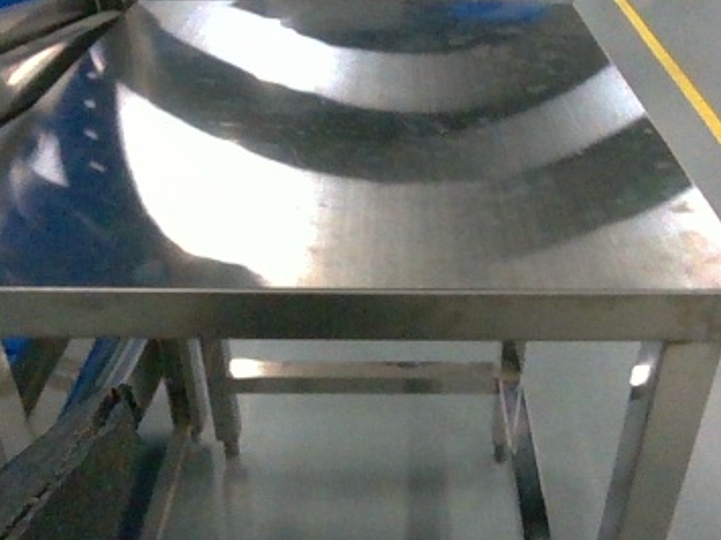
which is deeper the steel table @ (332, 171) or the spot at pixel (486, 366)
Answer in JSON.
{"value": "spot at pixel (486, 366)"}
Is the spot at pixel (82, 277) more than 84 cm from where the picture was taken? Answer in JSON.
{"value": false}
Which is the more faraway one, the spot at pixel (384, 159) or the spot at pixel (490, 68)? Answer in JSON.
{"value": "spot at pixel (490, 68)"}
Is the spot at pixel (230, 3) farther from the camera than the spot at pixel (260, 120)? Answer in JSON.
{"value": true}
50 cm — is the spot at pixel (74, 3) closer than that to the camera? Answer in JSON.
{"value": false}
